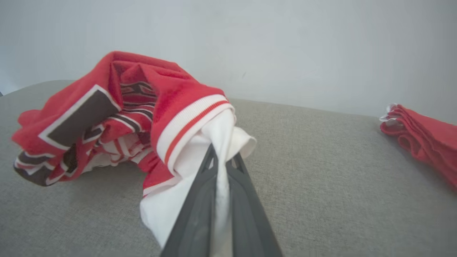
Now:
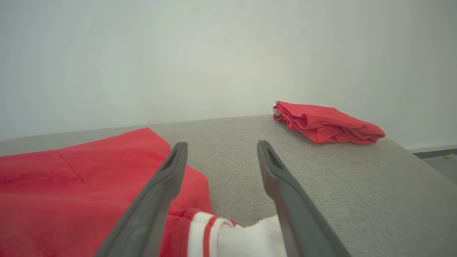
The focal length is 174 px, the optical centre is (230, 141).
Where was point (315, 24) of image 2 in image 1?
out of view
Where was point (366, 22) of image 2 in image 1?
out of view
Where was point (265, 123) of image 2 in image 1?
[365, 132]
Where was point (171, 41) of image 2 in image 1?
out of view
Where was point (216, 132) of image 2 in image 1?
[295, 131]
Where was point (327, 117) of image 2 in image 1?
out of view
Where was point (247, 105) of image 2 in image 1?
[327, 94]
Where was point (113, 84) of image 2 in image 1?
[169, 37]
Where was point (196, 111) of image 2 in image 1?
[258, 88]
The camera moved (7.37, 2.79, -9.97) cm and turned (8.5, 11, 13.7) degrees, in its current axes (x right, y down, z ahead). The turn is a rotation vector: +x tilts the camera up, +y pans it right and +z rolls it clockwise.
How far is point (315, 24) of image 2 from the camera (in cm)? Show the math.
Match in image 1: out of view, so can't triangulate
Depth ~ 50.2 cm
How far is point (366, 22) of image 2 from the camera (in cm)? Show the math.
Match in image 1: out of view, so can't triangulate
Depth ~ 50.0 cm
